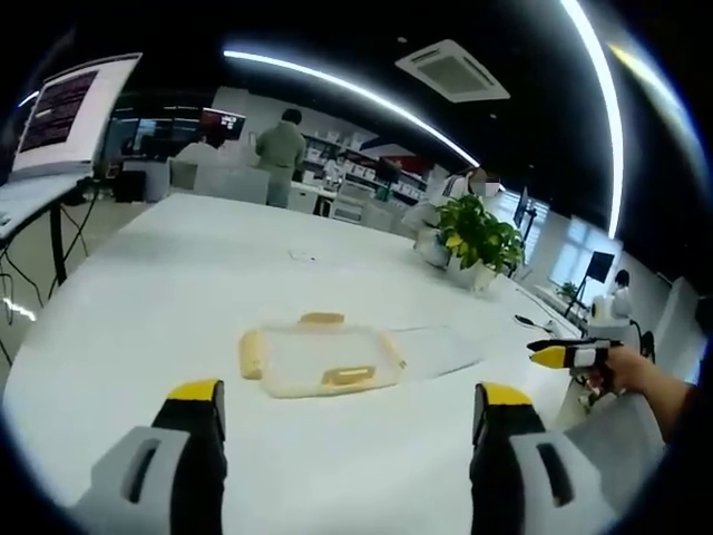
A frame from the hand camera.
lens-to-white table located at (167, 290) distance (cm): 26.2
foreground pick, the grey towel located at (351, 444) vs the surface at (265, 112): No grey towel visible
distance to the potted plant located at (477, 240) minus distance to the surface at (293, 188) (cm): -208.5
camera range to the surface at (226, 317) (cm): 27.2
